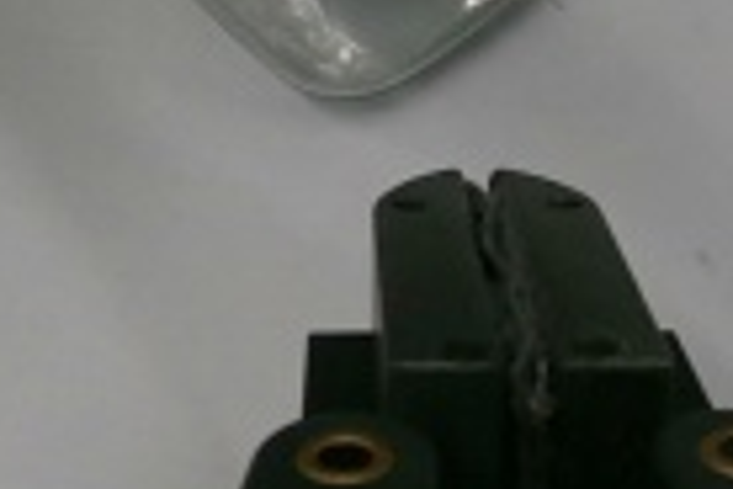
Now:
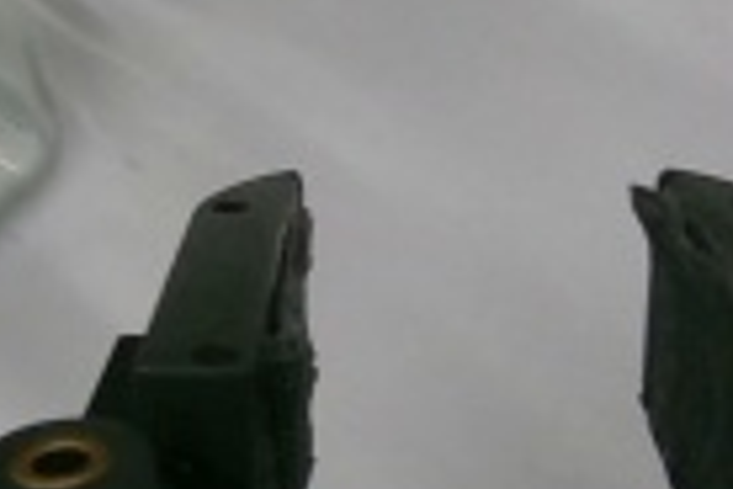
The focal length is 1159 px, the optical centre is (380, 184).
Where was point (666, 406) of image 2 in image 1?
on the gripper
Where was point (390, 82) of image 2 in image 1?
out of view
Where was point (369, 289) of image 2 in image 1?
out of view
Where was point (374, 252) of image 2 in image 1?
out of view
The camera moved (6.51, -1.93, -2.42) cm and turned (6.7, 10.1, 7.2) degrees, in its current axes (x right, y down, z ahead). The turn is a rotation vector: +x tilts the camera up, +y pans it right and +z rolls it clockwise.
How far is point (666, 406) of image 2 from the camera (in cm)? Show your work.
Match in image 1: it moves with the camera, so can't triangulate
Depth by eye ≈ 10.3 cm
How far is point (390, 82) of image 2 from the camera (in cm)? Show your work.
Match in image 1: out of view, so can't triangulate
Depth by eye ≈ 24.8 cm
